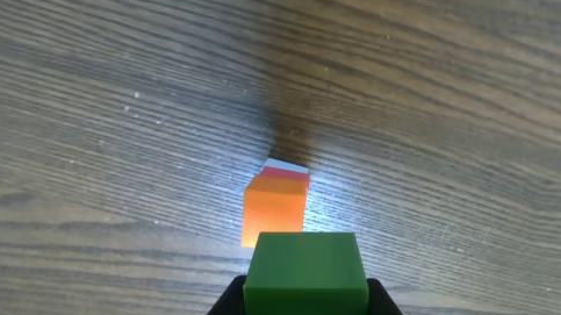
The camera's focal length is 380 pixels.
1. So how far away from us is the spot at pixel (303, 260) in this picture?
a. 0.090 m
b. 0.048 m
a. 0.090 m
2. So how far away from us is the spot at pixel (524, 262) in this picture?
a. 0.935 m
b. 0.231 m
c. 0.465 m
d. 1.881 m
b. 0.231 m
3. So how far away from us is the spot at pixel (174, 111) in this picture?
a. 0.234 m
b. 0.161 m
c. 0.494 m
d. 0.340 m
a. 0.234 m
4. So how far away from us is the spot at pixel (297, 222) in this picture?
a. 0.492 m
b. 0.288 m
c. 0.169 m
c. 0.169 m
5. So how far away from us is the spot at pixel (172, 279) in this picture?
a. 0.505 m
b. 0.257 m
b. 0.257 m
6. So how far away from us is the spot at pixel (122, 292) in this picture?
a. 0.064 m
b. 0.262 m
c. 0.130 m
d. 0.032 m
b. 0.262 m
